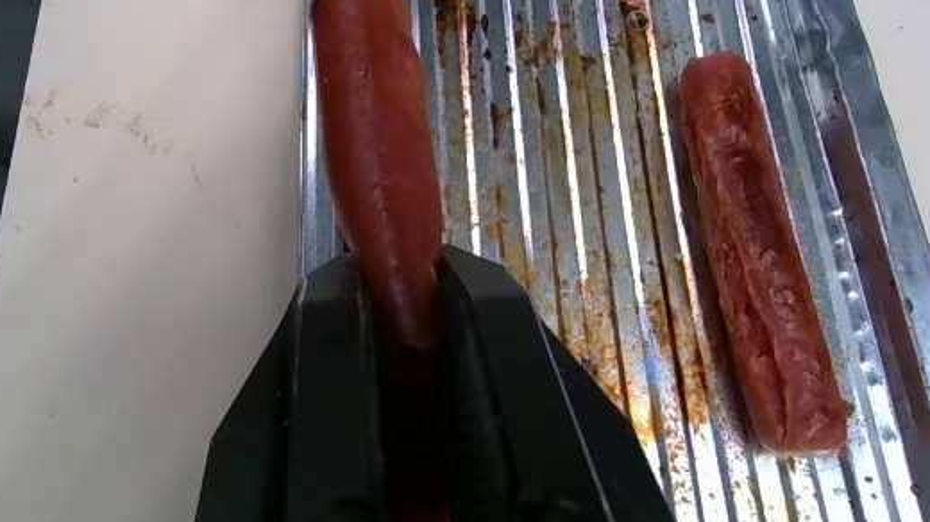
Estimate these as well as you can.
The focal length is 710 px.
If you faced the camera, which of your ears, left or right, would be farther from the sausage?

Right

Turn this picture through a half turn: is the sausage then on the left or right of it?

Left

